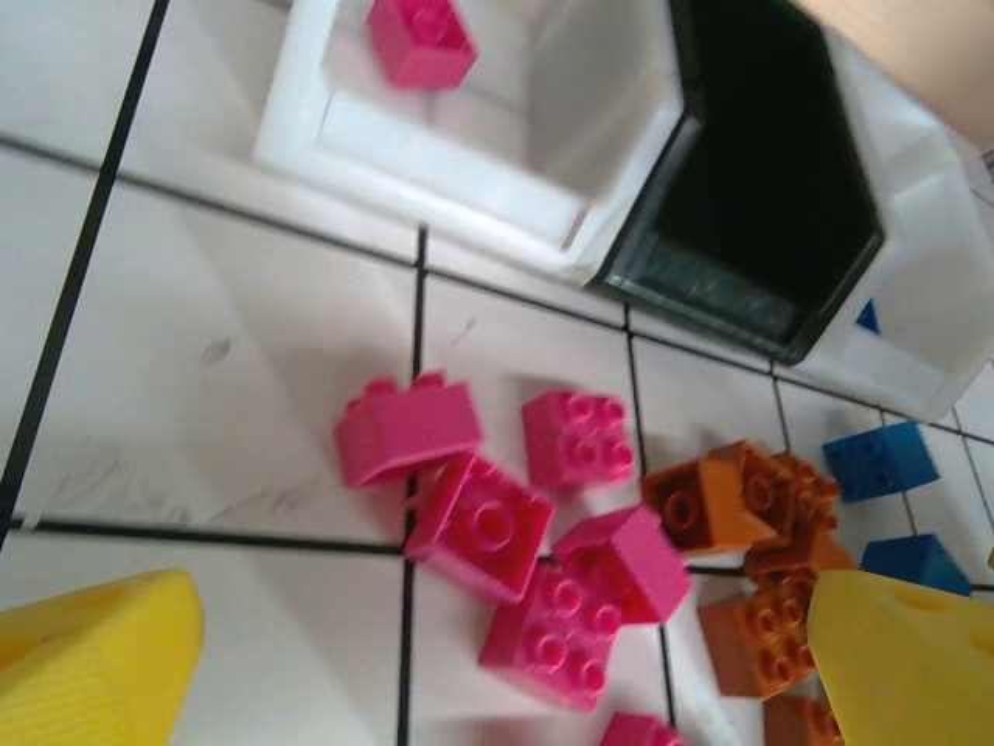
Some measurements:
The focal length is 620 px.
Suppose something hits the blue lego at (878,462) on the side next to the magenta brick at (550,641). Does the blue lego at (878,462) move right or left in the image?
right
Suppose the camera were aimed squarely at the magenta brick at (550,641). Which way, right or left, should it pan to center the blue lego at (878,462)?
right
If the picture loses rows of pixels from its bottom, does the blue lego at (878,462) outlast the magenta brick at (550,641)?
yes
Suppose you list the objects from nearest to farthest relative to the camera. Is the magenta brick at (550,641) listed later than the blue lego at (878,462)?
no
